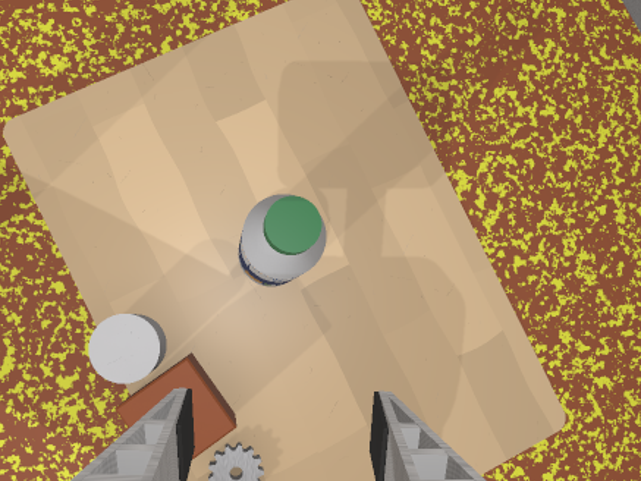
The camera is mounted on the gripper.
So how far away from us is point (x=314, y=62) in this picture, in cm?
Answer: 46.2 centimetres
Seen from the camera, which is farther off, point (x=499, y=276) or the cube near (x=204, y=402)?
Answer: point (x=499, y=276)
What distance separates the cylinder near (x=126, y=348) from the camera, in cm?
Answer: 36.4 centimetres
